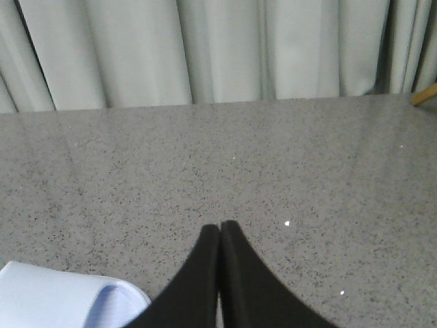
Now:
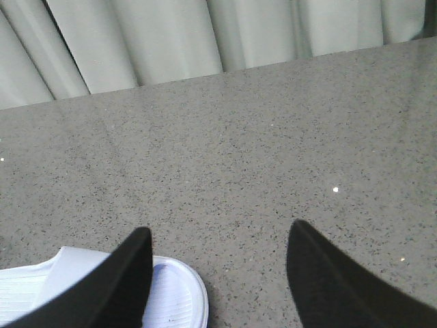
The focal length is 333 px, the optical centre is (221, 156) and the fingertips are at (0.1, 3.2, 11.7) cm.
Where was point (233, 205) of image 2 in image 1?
[189, 231]
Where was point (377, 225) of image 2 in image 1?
[321, 259]
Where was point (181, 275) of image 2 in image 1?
[131, 297]
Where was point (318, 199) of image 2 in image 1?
[270, 231]
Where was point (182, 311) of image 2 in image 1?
out of view
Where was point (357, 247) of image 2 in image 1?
[302, 278]
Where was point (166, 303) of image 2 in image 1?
[114, 324]
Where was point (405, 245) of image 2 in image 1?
[346, 279]
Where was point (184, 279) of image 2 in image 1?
[133, 302]
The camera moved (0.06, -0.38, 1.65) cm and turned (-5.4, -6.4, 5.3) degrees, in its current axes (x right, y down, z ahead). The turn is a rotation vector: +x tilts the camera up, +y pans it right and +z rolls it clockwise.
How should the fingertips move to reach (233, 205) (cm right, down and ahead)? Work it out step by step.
In image 1: (189, 231)
Lens distortion: small
Corrected for the turn = (189, 231) rotated by (5.4, 6.4, -5.3) degrees = (232, 199)
Shift in y = 199 - 205 = -6 px, too small to triangulate
Depth by eye ≈ 36.5 cm
Right of the camera = (x - centre x) · depth / focal length = (233 - 221) · 36.5 / 333 = 1.3 cm
Down from the camera = (y - centre y) · depth / focal length = (205 - 156) · 36.5 / 333 = 5.4 cm
Offset = (right, down, depth) - fingertips = (1.3, 5.4, 36.5) - (0.1, 3.2, 11.7) = (1.2, 2.2, 24.8) cm
If I closed now, would that point be between the fingertips? no
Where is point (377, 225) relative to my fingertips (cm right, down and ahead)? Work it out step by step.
In image 1: (321, 259)
Lens distortion: small
Corrected for the turn = (321, 259) rotated by (5.4, 6.4, -5.3) degrees = (368, 218)
Shift in x = 368 - 377 = -9 px, too small to triangulate
Depth by eye ≈ 31.2 cm
Right of the camera = (x - centre x) · depth / focal length = (377 - 221) · 31.2 / 333 = 14.6 cm
Down from the camera = (y - centre y) · depth / focal length = (225 - 156) · 31.2 / 333 = 6.5 cm
Offset = (right, down, depth) - fingertips = (14.6, 6.5, 31.2) - (0.1, 3.2, 11.7) = (14.5, 3.3, 19.5) cm
If I closed now, would that point be between the fingertips? no
